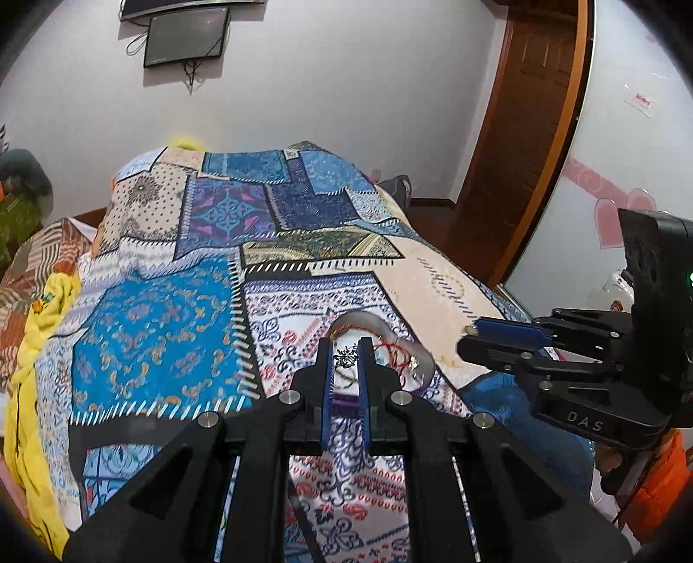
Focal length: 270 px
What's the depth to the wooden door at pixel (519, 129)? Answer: 1378 mm.
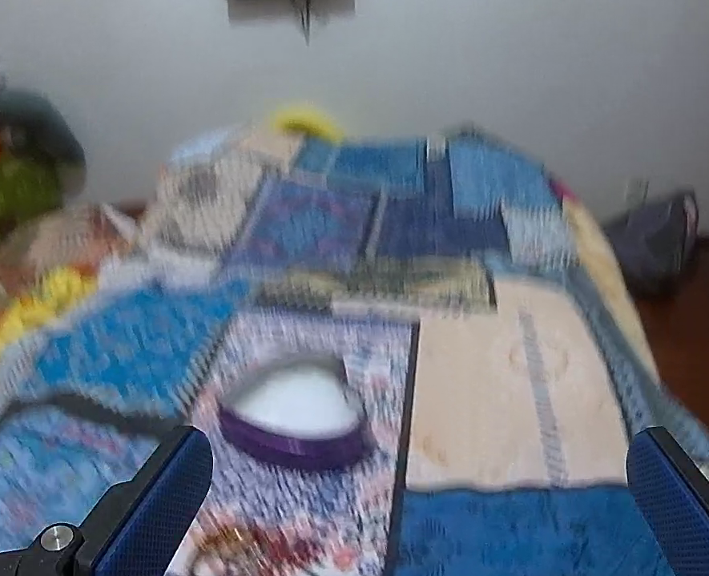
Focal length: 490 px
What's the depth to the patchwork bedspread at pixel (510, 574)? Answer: 210 mm.
